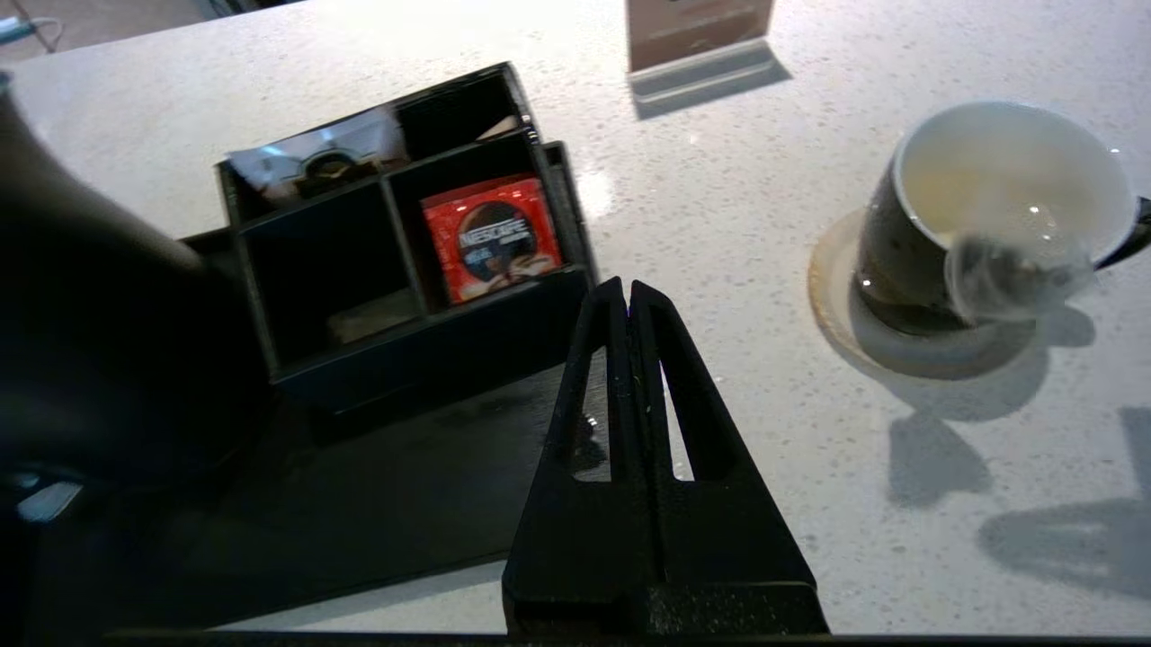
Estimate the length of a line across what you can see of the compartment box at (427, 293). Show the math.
True size ≈ 16.5 cm
Edge pixels: (366, 109), (462, 399)
Size in pixels = sqrt((462 - 366)^2 + (399 - 109)^2) = 305 px
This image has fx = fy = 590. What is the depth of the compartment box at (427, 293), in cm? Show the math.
Depth = focal length * true size / size in pixels = 590 * 16.5 / 305 = 31.9 cm
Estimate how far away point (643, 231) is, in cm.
37.4
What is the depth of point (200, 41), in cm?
49.2
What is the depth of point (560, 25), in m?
0.45
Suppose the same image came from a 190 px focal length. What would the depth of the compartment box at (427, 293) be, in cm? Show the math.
Depth = focal length * true size / size in pixels = 190 * 16.5 / 305 = 10.3 cm
